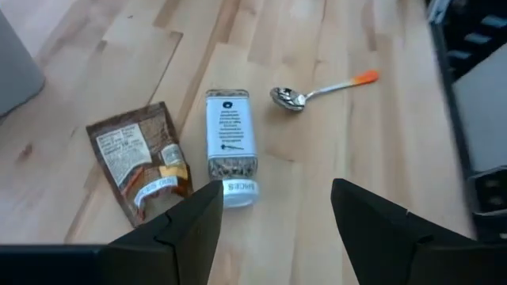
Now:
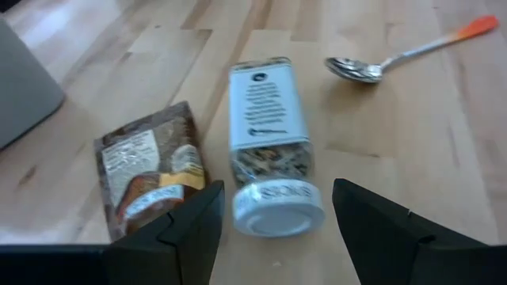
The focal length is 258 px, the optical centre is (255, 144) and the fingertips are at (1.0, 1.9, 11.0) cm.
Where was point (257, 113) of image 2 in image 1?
[226, 133]
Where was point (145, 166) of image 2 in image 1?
[138, 156]
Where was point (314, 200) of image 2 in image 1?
[255, 191]
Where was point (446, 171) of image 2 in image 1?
[328, 172]
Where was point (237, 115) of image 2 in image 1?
[212, 133]
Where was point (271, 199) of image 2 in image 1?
[233, 190]
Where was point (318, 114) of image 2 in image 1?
[262, 126]
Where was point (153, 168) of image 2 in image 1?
[146, 158]
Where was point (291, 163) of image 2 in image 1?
[245, 168]
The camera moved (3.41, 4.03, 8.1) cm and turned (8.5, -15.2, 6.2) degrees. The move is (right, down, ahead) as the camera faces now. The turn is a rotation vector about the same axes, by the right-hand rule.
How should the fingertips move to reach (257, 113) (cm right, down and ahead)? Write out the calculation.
Same point in image 1: (226, 133)
Lens distortion: small
With the camera's turn undone = (226, 133) rotated by (-8.5, 15.2, -6.2) degrees = (296, 171)
Parallax in y = 171 − 113 = 58 px
Pixels from centre = 171 − 144 = 27 px
Depth = (focal length × move down − pixels from centre × move ahead) ÷ parallax = (258 × 4.03 − 27 × 8.1) ÷ 58 = (1039.74 − 218.7) ÷ 58 = 821.04 ÷ 58 = 14.2 cm
Right of the camera = (x − centre x) × depth ÷ focal length = (257 − 255) × 14.2 ÷ 258 = 0.1 cm
Down from the camera = (y − centre y) × depth ÷ focal length = (113 − 144) × 14.2 ÷ 258 = -1.7 cm
From the fingertips = (right, down, depth) − fingertips = (0.1, -1.7, 14.2) − (1.0, 1.9, 11.0) = (-0.9, -3.6, 3.2) cm
Between the fingers? no
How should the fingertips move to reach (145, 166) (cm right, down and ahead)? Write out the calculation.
Same point in image 1: (138, 156)
Lens distortion: small
With the camera's turn undone = (138, 156) rotated by (-8.5, 15.2, -6.2) degrees = (216, 201)
Parallax in x = 216 − 145 = 71 px
Pixels from centre = 216 − 255 = -39 px
Depth = (focal length × move right − pixels from centre × move ahead) ÷ parallax = (258 × 3.41 − (-39) × 8.1) ÷ 71 = (879.78 − (-315.9)) ÷ 71 = 1195.68 ÷ 71 = 16.8 cm
Right of the camera = (x − centre x) × depth ÷ focal length = (145 − 255) × 16.8 ÷ 258 = -7.2 cm
Down from the camera = (y − centre y) × depth ÷ focal length = (166 − 144) × 16.8 ÷ 258 = 1.4 cm
From the fingertips = (right, down, depth) − fingertips = (-7.2, 1.4, 16.8) − (1.0, 1.9, 11.0) = (-8.2, -0.5, 5.8) cm
Between the fingers? no
